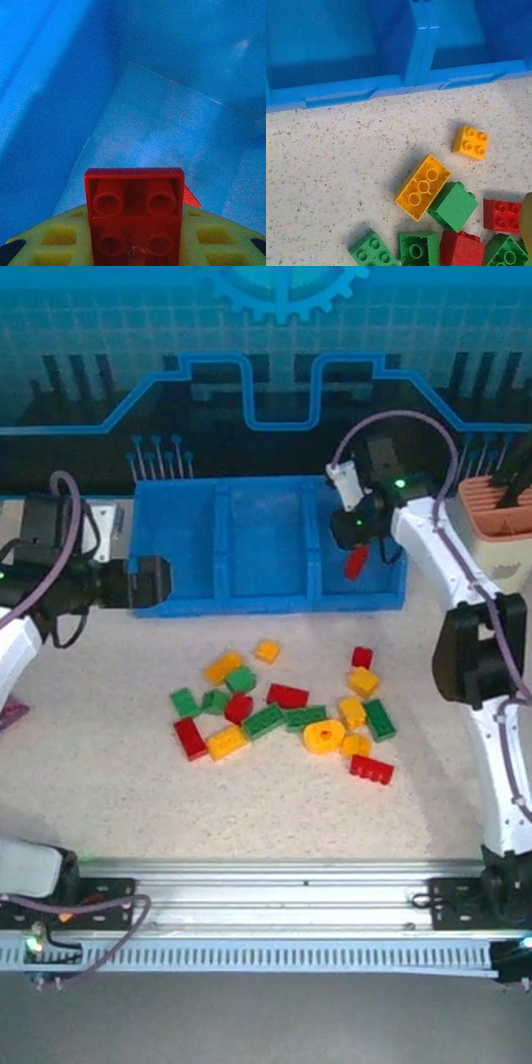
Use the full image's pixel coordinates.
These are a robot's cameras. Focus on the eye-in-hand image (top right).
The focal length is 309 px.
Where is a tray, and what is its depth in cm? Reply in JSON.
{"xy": [338, 94], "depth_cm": 29.8}
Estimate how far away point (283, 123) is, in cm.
33.0
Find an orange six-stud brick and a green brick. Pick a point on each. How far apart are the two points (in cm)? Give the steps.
Orange six-stud brick: pixel (423, 187), depth ≈ 32.6 cm
Green brick: pixel (454, 205), depth ≈ 31.2 cm
Offset across the image ≈ 3.2 cm
Depth offset = 32.6 - 31.2 = 1.4 cm
Straight-line distance = √(offset across the image² + depth offset²) = √(3.2² + 1.4²) = 3.5 cm
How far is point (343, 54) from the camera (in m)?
0.365
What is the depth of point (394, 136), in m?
0.352
